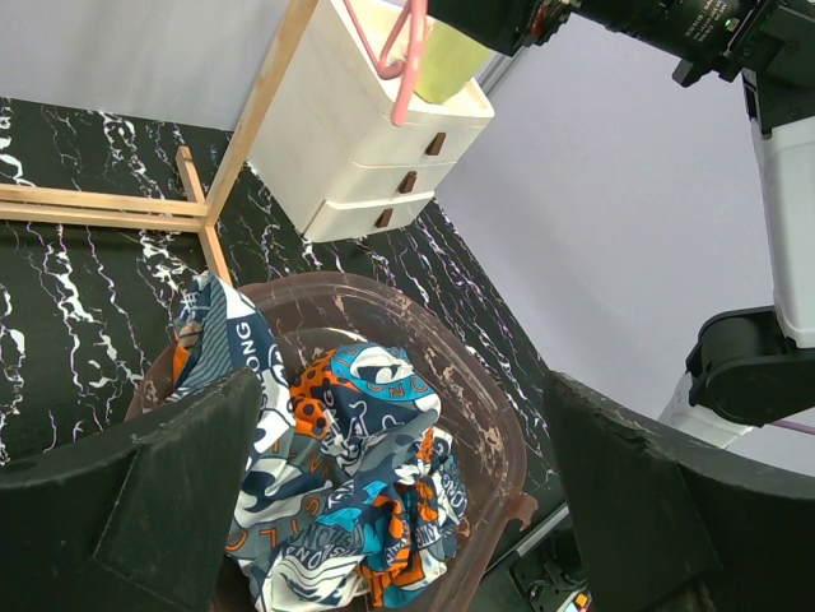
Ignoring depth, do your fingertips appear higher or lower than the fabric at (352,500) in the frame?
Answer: Higher.
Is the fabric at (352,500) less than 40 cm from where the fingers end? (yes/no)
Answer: Yes.
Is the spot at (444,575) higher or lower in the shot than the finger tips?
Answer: Lower.
